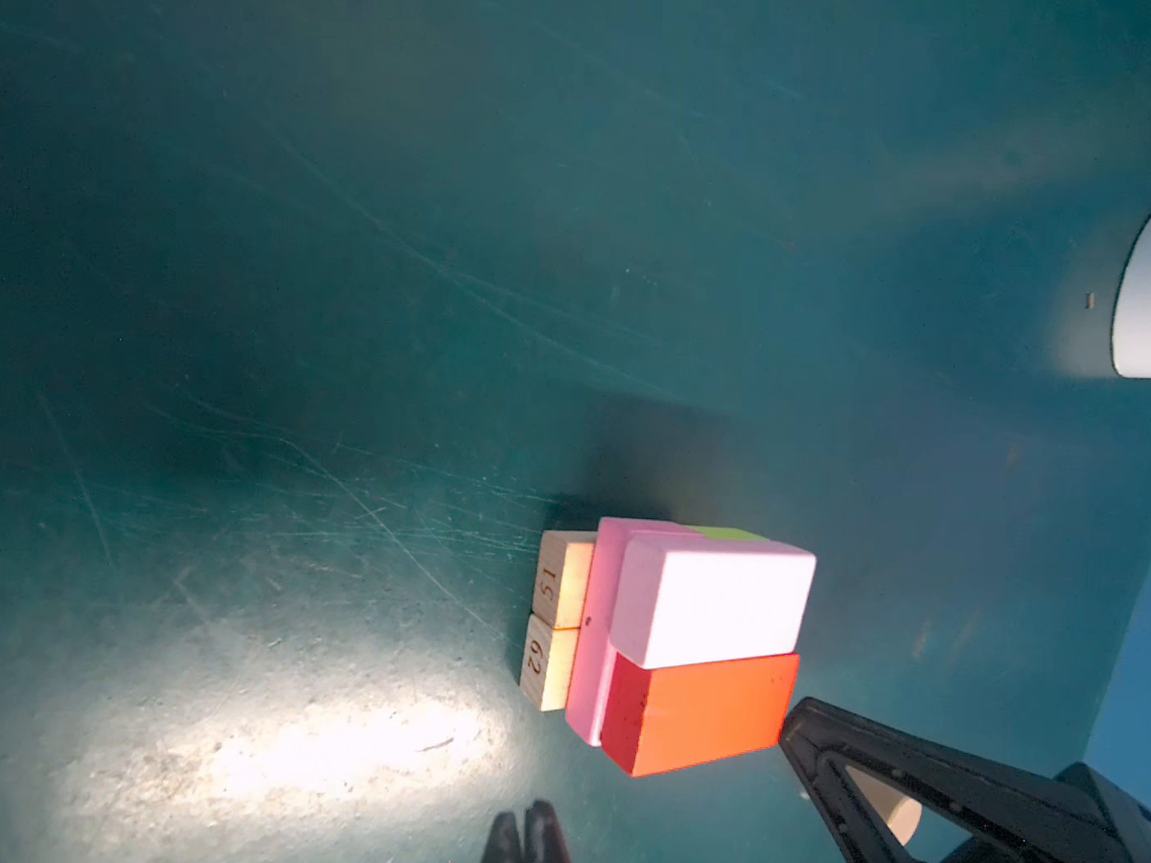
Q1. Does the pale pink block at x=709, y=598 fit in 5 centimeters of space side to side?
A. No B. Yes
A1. B

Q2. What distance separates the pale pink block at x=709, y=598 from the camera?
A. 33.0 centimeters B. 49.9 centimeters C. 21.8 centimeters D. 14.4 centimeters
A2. D

